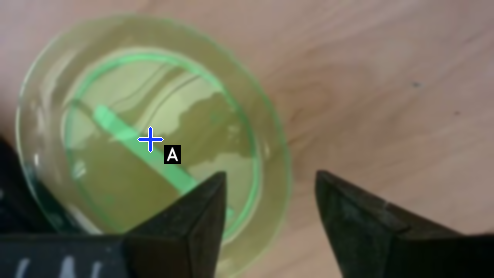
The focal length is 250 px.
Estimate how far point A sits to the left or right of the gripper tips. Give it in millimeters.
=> left: 67
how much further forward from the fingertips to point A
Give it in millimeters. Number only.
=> 39
